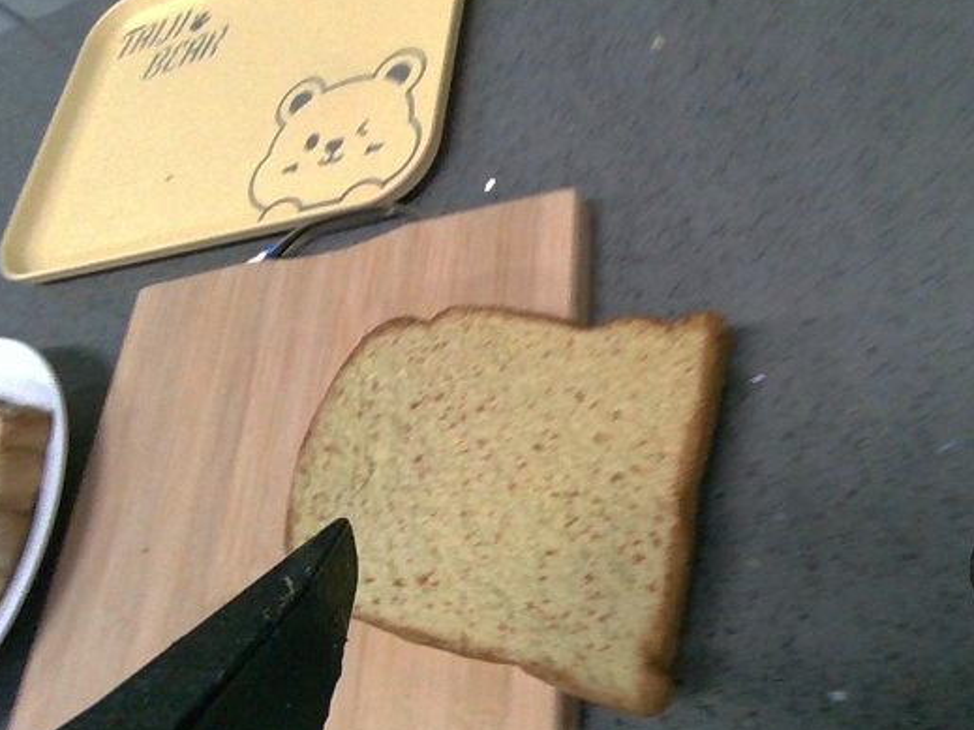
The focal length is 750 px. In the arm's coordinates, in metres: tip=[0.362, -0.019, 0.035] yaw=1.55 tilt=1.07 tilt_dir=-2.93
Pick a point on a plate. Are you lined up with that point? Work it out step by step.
Plate: pixel (21, 378)
Going straight down, the gripper lands at: (794, 664)
Offset right in the image: about -0.339 m
Offset up in the image: about 0.132 m
Image right, in the arm's axes = (cos(yaw), sin(yaw)) = (cos(1.55), sin(1.55)) = (0.021, 1.000)
Image up, in the arm's axes = (-sin(yaw), cos(yaw)) = (-1.000, 0.021)
Move = offset right * image right + offset up * image up = -0.339 * (0.021, 1.000) + 0.132 * (-1.000, 0.021) = (-0.139, -0.336) m
Goal = tip + move = (0.362, -0.019) + (-0.139, -0.336) = (0.223, -0.355) m
Length of the move = sqrt((-0.139)^2 + (-0.336)^2) = 0.364 m
Lined up (within 0.02 m)? 0.364 >= 0.02, so no
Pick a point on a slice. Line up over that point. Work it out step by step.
Slice: pixel (509, 458)
Going straight down, the gripper lands at: (794, 664)
Offset right in the image: about -0.075 m
Offset up in the image: about 0.058 m
Image right, in the arm's axes = (cos(yaw), sin(yaw)) = (cos(1.55), sin(1.55)) = (0.021, 1.000)
Image up, in the arm's axes = (-sin(yaw), cos(yaw)) = (-1.000, 0.021)
Move = offset right * image right + offset up * image up = -0.075 * (0.021, 1.000) + 0.058 * (-1.000, 0.021) = (-0.060, -0.074) m
Goal = tip + move = (0.362, -0.019) + (-0.060, -0.074) = (0.302, -0.093) m
Length of the move = sqrt((-0.060)^2 + (-0.074)^2) = 0.095 m
Lined up before moving (within 0.02 m)? 0.095 >= 0.02, so no
